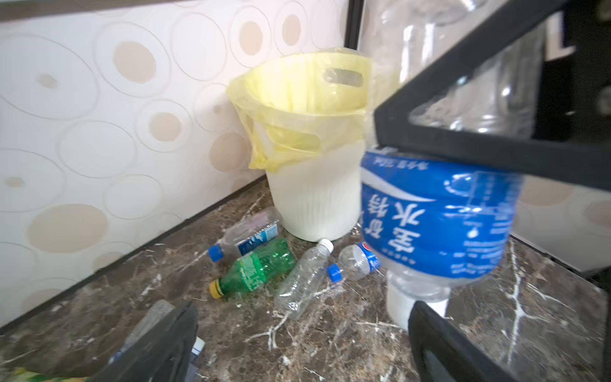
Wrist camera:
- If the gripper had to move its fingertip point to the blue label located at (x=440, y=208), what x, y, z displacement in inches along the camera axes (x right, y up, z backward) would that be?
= (2.1, 1.7, 0.4)
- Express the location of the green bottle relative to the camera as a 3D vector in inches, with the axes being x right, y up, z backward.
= (-2.4, -4.7, -15.6)
